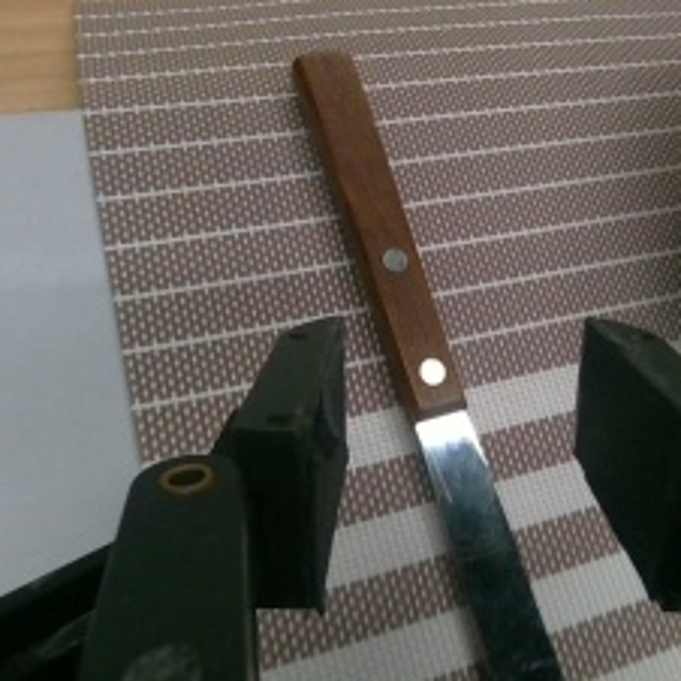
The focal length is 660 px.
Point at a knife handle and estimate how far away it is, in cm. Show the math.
Position in the image: (332, 97)
Edges: (350, 242), (407, 223)
Size in pixels = √((407 − 350)² + (242 − 223)²) = 60 px
Physical size ≈ 1.4 cm
Distance = focal length × physical size ÷ size in pixels = 660 × 1.4 ÷ 60 = 15.4 cm
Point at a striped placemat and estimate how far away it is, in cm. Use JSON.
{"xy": [540, 94], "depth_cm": 19.2}
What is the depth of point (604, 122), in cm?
19.3
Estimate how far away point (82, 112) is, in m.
0.16
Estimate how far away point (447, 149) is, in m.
0.18
